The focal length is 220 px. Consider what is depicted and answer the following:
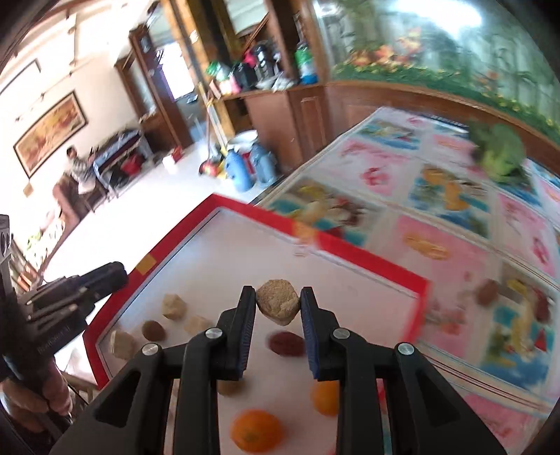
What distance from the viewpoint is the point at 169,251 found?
0.776ft

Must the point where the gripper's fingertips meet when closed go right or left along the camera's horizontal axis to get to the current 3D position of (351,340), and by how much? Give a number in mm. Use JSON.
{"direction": "right", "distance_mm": 27}

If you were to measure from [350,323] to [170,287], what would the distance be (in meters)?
0.18

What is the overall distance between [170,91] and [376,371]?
3.74 m

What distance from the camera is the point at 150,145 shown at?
3292mm

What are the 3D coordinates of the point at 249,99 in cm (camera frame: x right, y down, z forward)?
(-20.2, -98.0, 131.5)

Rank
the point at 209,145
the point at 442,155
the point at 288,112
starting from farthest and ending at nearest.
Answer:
the point at 209,145
the point at 288,112
the point at 442,155

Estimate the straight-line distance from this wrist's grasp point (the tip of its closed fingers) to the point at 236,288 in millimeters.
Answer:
78

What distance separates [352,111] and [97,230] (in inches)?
122.80

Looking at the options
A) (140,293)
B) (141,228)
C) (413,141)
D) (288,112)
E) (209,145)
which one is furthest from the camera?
(209,145)

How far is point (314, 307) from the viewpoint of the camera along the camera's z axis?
98 millimetres

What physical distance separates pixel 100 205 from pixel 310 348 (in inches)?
157.31

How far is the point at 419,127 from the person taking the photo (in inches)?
14.19

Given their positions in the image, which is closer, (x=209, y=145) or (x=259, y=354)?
(x=259, y=354)

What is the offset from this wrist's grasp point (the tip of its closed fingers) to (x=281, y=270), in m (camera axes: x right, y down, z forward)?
(0.003, -0.006, 0.069)

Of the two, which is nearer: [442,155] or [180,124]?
[442,155]

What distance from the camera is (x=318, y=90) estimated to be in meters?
1.09

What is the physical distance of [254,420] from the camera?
9.7 centimetres

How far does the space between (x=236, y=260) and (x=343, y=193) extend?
15.7cm

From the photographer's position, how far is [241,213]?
24.9 cm

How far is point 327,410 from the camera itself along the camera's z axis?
3.89 inches

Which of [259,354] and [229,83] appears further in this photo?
[229,83]

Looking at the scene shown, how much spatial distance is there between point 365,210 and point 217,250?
17.6cm

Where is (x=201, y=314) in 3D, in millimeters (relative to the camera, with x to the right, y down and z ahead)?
(-71, 72, 182)

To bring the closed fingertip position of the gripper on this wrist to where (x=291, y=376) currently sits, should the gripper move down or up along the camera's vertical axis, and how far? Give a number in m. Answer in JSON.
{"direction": "down", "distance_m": 0.065}

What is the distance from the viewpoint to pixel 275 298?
4.43 inches

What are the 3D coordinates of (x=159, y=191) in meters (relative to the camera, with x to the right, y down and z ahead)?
(-1.378, -0.527, 2.220)
